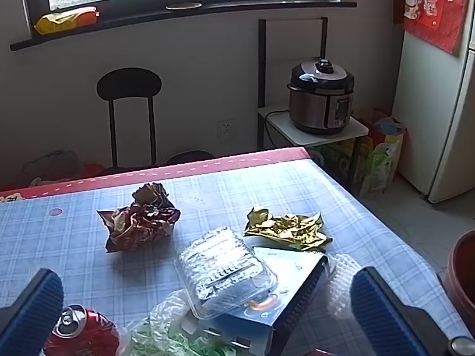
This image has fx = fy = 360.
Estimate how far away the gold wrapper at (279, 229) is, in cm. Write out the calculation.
Real size ~ 12.5 cm
Edges: (246, 226), (323, 233)
Apparent size = sqrt((323 - 246)**2 + (233 - 226)**2) = 77 px
Distance from the camera = focal length * real size / apparent size = 360 * 12.5 / 77 = 58.4 cm
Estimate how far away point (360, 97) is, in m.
1.869
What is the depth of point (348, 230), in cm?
58.2
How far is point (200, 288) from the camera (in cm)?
43.4
